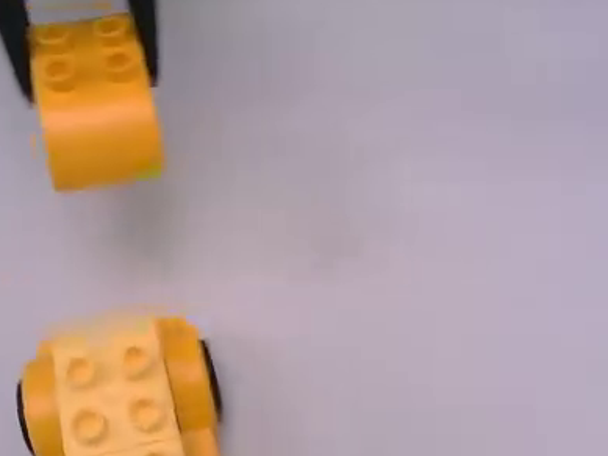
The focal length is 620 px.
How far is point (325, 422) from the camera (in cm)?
21.0
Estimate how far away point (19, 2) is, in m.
0.170
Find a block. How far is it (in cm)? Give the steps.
Position in the image: (96, 105)
Endpoints: (38, 110), (150, 89)
Apparent span = sqrt((150 - 38)**2 + (110 - 89)**2) = 114 px
Actual span ~ 3.1 cm
Depth = focal length * actual span / apparent span = 620 * 3.1 / 114 = 16.9 cm
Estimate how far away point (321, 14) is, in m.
0.307
